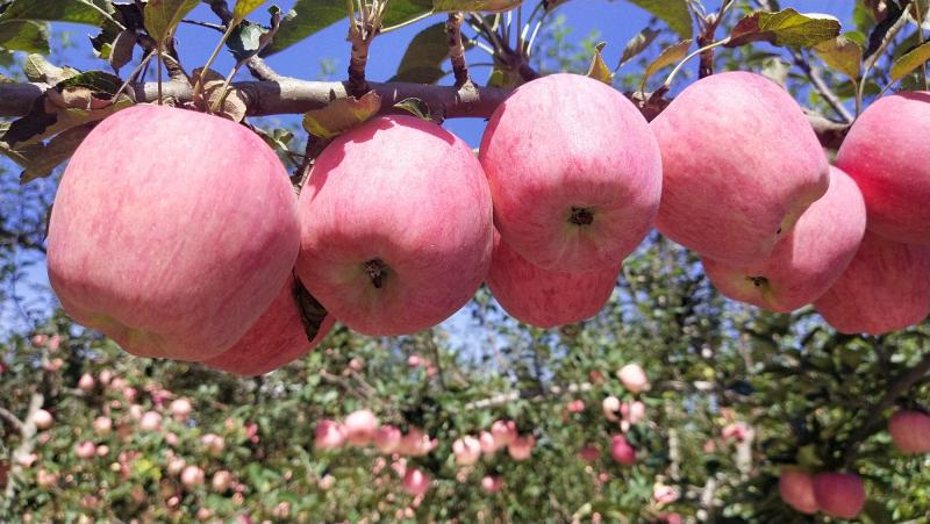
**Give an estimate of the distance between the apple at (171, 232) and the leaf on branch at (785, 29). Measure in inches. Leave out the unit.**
11.3

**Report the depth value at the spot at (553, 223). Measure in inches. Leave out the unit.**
13.5

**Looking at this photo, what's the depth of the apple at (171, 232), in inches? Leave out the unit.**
11.0

